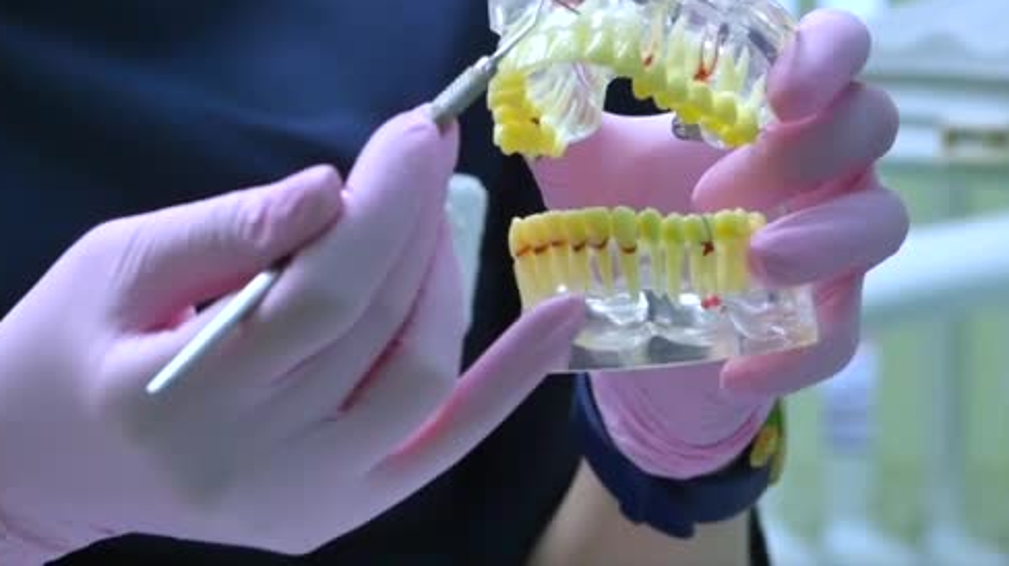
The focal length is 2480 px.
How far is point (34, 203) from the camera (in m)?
0.732
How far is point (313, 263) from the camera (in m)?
0.505
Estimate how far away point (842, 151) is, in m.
0.564
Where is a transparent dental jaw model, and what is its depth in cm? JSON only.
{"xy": [683, 77], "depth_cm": 55.3}
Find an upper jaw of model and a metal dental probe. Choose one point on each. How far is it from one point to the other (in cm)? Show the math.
Upper jaw of model: pixel (627, 38), depth ≈ 55.1 cm
Metal dental probe: pixel (265, 279), depth ≈ 50.5 cm
Gap in the image plane ≈ 9.2 cm
Depth gap = 55.1 - 50.5 = 4.6 cm
Straight-line distance = √(gap in the image plane² + depth gap²) = √(9.2² + 4.6²) = 10.3 cm
